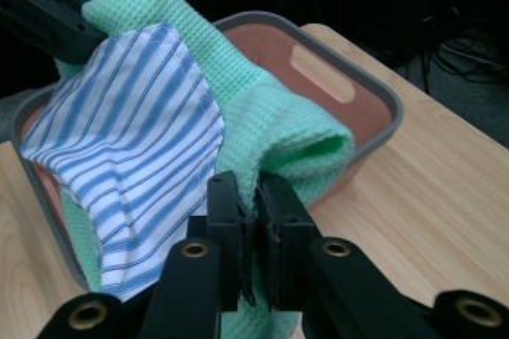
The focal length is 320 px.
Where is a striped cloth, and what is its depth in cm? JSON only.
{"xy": [123, 137], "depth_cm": 14.5}
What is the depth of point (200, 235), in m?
0.085
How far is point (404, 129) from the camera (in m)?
0.353
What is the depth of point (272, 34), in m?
0.328
